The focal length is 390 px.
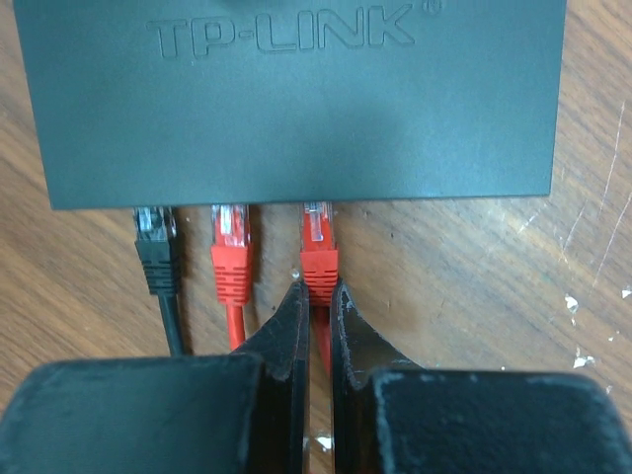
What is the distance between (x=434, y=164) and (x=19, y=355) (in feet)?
0.63

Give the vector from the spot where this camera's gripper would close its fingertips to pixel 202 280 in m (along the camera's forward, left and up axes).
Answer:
(0.006, 0.047, 0.003)

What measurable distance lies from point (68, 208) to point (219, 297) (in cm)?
5.8

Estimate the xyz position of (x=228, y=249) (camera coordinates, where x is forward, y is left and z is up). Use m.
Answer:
(0.135, 0.033, -0.002)

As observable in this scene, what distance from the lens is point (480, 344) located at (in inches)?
6.01

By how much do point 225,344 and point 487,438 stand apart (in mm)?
144

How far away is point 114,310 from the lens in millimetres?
162

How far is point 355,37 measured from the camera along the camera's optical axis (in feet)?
0.36

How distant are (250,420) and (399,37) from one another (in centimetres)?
10.7

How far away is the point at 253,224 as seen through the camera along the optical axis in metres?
0.15

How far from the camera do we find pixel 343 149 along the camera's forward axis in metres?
0.12

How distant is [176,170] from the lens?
0.12 m

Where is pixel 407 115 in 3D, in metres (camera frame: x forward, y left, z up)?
(0.112, -0.024, 0.037)

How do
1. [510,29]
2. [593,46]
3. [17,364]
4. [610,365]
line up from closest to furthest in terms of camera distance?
[510,29] < [593,46] < [610,365] < [17,364]

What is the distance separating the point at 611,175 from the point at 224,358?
6.01 inches

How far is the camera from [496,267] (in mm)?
145

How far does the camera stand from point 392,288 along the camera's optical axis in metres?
0.15

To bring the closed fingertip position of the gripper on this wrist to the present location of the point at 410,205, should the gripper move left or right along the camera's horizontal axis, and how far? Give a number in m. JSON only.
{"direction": "right", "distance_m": 0.033}

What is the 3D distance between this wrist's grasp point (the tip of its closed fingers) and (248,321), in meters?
0.03

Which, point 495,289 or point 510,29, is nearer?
point 510,29

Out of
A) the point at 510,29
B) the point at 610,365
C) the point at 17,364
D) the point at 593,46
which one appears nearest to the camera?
the point at 510,29

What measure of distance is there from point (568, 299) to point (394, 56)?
11.0 centimetres

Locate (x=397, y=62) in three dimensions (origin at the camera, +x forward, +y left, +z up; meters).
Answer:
(0.109, -0.021, 0.051)

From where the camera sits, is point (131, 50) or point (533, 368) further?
point (533, 368)

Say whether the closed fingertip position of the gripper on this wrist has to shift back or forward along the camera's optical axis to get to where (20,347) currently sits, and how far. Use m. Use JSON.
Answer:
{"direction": "forward", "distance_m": 0.020}

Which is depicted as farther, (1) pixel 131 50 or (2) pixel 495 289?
(2) pixel 495 289

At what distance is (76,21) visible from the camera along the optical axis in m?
0.11
